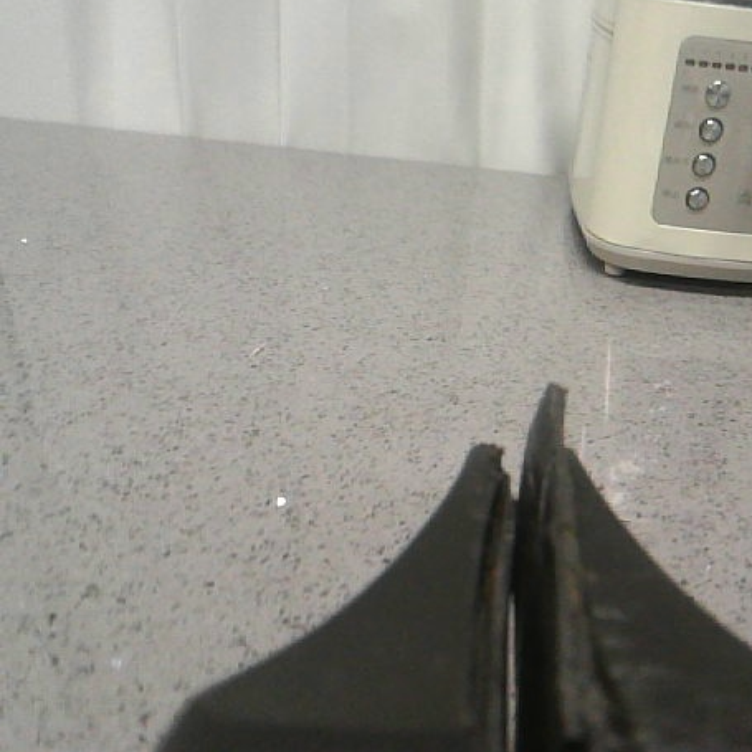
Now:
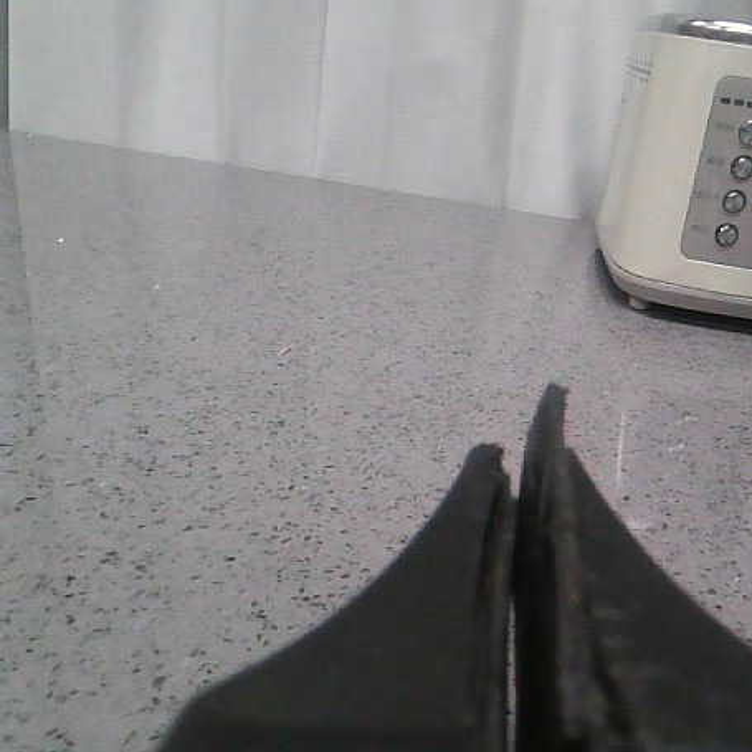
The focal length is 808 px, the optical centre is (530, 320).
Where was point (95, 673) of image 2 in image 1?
[81, 714]
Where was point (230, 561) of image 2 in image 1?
[210, 586]
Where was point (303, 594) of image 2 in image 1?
[282, 616]
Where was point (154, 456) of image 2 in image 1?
[130, 479]
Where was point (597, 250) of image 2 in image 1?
[572, 212]
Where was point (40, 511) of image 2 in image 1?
[19, 547]
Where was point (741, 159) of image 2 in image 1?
[709, 121]
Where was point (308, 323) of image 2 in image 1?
[280, 316]
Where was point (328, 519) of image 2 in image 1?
[305, 534]
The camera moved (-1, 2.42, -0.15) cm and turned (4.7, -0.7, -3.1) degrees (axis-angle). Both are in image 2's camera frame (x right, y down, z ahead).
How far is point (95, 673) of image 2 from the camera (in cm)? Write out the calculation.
Same point in image 1: (81, 714)
Lens distortion: small
Corrected for the turn = (81, 714) rotated by (-4.7, 0.7, 3.1) degrees = (51, 770)
Parallax in y = 770 - 673 = 97 px
Pixels from centre = 770 - 320 = 450 px
Depth = (focal length · move down - pixels from centre · move ahead) / parallax = (808 · 2.42 - 450 · (-0.15)) / 97 = (1955.36 - (-67.5)) / 97 = 2022.86 / 97 = 20.9 cm
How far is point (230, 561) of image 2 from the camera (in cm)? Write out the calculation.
Same point in image 1: (210, 586)
Lens distortion: small
Corrected for the turn = (210, 586) rotated by (-4.7, 0.7, 3.1) degrees = (196, 642)
Parallax in y = 642 - 561 = 81 px
Pixels from centre = 642 - 320 = 322 px
Depth = (focal length · move down - pixels from centre · move ahead) / parallax = (808 · 2.42 - 322 · (-0.15)) / 81 = (1955.36 - (-48.3)) / 81 = 2003.66 / 81 = 24.7 cm
